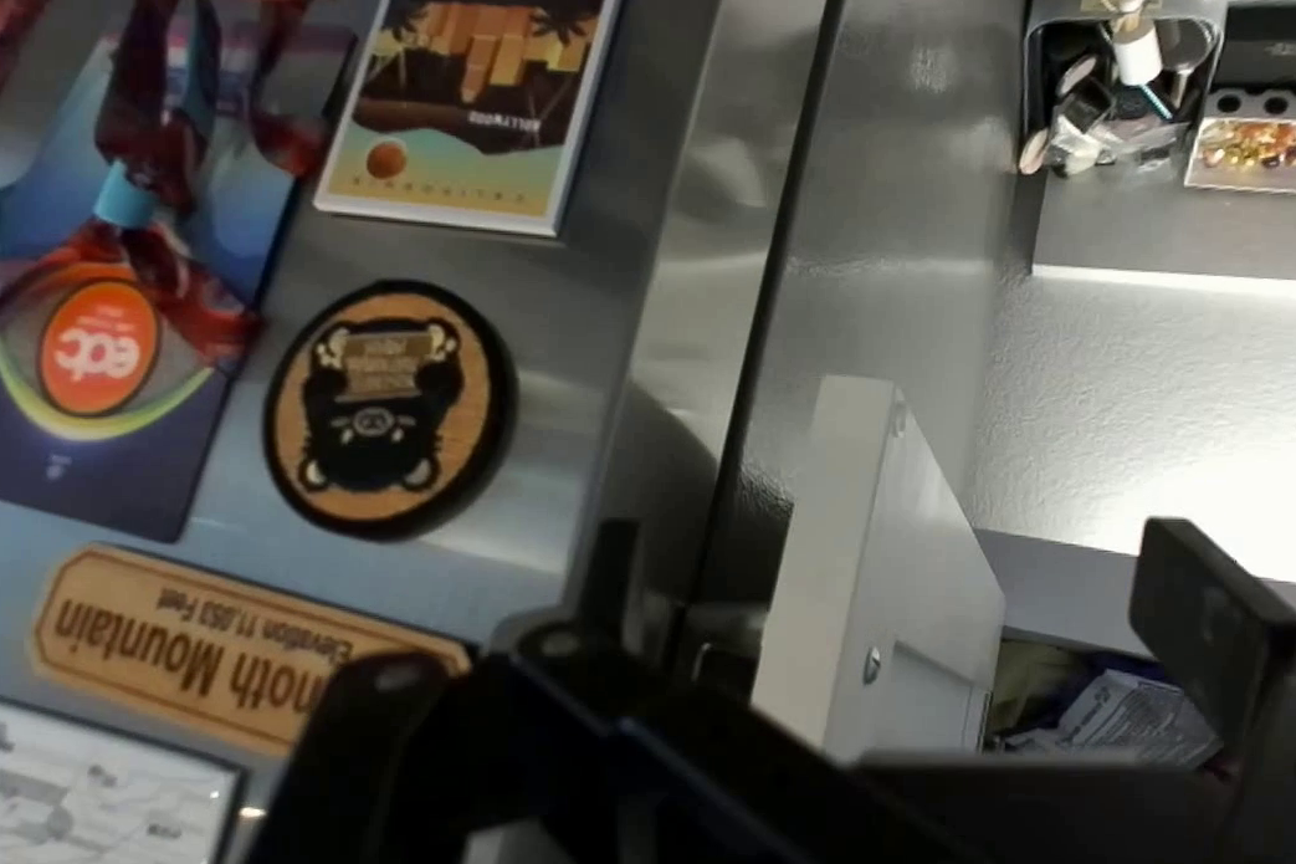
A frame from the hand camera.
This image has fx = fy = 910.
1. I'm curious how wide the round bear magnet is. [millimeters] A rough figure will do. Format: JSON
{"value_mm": 59}
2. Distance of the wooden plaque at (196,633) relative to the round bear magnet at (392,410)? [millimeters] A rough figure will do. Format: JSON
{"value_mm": 64}
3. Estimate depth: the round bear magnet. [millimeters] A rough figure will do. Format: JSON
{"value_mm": 204}
